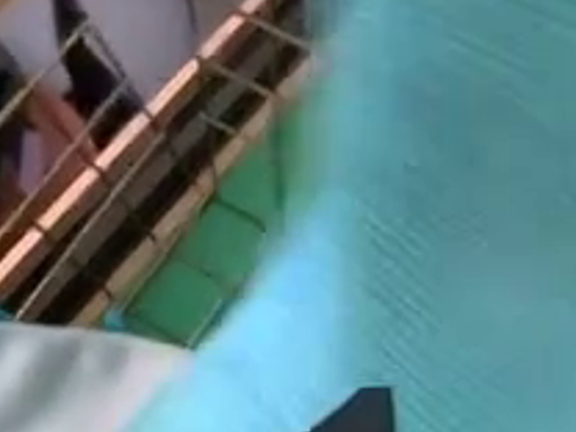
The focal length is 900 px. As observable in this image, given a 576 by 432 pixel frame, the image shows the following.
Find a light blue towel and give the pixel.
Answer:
[538, 322]

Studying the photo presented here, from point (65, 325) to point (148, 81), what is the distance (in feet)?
0.318

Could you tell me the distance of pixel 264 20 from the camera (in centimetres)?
35.6

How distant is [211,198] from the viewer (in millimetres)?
333

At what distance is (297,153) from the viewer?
337 millimetres

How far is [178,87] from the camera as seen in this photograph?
34.9cm

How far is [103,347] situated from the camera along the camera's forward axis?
0.877ft

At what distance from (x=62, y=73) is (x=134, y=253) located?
0.079 m

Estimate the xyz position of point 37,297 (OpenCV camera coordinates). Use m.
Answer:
(-0.082, 0.028, 0.310)

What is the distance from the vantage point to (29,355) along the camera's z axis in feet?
0.837

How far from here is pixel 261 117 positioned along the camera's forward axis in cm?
34.5

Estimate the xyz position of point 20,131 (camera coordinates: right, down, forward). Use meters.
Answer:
(-0.096, -0.030, 0.346)

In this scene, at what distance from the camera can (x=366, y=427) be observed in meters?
0.090
